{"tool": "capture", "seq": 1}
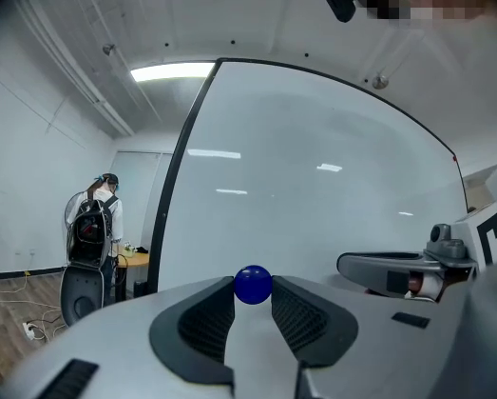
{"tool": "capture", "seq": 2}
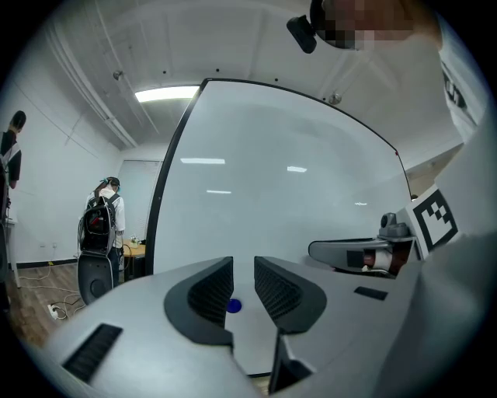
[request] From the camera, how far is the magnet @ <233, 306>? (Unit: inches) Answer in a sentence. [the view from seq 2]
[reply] It's about 5.9 inches away.
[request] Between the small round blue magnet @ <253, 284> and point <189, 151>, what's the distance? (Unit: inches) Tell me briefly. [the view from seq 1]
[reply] 9.5 inches or so.
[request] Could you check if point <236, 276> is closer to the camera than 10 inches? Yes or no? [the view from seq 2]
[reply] Yes
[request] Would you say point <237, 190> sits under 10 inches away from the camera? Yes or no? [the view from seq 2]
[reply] Yes
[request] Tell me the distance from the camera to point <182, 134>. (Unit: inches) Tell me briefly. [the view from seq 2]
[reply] Depth: 9.0 inches.
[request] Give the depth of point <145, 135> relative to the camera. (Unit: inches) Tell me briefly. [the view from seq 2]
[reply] About 85.0 inches.
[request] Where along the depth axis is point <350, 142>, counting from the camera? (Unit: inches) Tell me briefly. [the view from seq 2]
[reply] Depth: 11.7 inches.
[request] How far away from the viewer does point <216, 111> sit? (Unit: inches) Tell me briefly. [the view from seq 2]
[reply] Depth: 10.1 inches.
